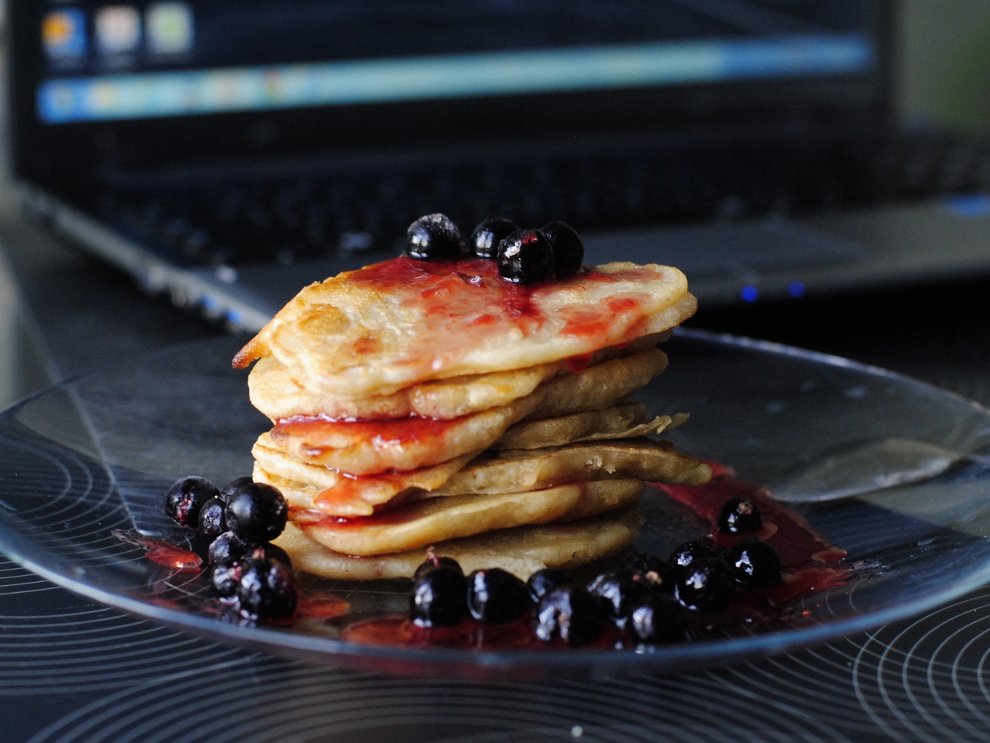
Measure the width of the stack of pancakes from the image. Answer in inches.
I'd put it at 3.2 inches.
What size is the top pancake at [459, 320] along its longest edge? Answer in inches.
I'd put the top pancake at [459, 320] at 3.6 inches.
